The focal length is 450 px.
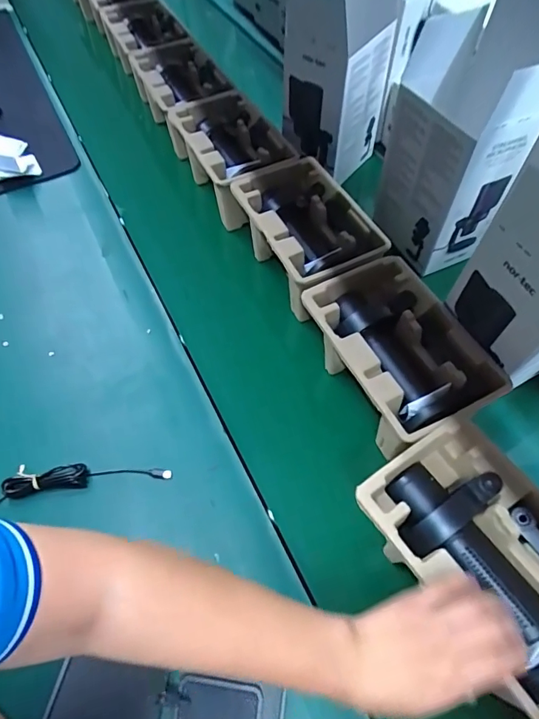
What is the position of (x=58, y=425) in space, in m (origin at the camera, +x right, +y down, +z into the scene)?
(-0.280, 0.088, 0.595)

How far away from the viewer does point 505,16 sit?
0.55 m

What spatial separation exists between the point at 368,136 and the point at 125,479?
0.71 meters

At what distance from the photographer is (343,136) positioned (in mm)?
724

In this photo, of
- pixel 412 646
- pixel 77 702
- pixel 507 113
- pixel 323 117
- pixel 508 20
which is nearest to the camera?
pixel 412 646

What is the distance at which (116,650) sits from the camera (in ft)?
0.89

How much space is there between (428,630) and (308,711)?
185 millimetres

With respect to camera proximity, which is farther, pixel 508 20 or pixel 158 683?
pixel 508 20

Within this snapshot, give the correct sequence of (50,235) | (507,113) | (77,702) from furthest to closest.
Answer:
(50,235)
(507,113)
(77,702)

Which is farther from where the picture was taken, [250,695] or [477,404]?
[477,404]

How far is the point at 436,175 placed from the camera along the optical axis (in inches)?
24.11

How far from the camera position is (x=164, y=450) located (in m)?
0.55

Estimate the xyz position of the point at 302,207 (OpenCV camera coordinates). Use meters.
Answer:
(0.049, -0.225, 0.667)

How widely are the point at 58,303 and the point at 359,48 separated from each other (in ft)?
1.91

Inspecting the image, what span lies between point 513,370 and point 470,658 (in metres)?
0.29

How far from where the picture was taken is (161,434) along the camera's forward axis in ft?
1.85

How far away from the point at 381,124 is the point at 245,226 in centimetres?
33.2

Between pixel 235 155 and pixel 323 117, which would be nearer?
pixel 323 117

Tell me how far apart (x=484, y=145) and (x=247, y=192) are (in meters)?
0.31

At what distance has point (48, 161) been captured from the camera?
904 millimetres

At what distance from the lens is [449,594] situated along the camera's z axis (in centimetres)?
35.3

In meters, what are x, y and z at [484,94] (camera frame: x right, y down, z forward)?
(0.303, -0.373, 0.630)

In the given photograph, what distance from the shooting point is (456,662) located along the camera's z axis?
313 mm
